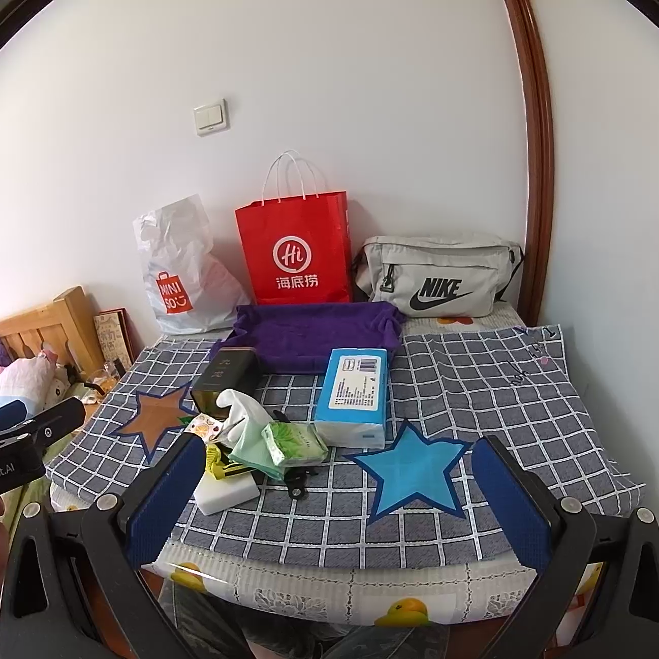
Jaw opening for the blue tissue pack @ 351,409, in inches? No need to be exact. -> Approximately 4 inches.
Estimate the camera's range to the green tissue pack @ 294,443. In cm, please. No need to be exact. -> The green tissue pack @ 294,443 sits about 36 centimeters away.
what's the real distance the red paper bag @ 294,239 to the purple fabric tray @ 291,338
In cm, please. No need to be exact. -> Around 21 centimeters, point to point.
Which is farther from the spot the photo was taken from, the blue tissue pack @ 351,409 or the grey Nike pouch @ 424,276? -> The grey Nike pouch is more distant.
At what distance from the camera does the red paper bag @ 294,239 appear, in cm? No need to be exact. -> Around 64 centimeters.
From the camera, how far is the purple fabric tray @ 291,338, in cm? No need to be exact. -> It's 65 centimeters away.
